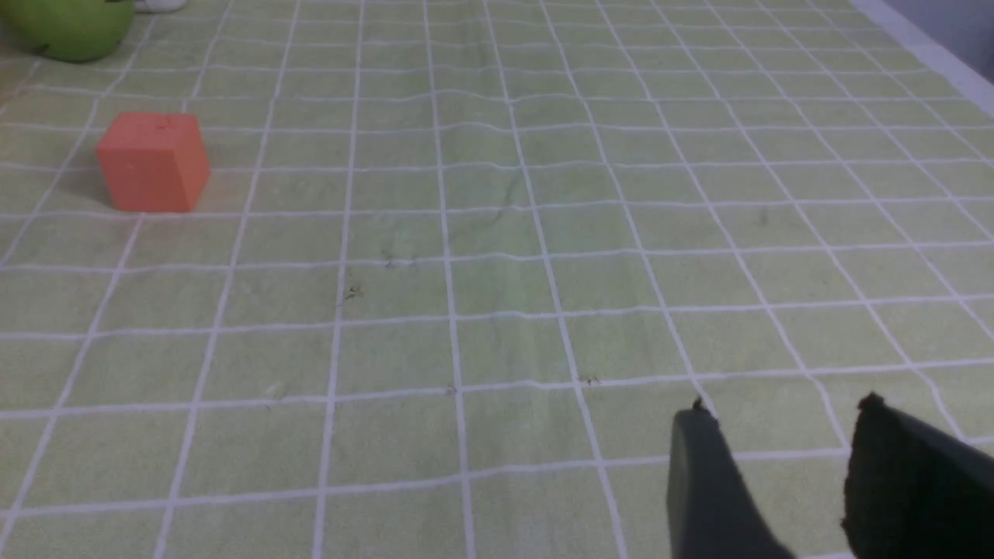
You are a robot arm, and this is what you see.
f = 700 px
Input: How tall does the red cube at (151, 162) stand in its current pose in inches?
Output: Its top is 1.3 inches up.
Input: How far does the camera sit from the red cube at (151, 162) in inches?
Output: 13.0 inches from the camera.
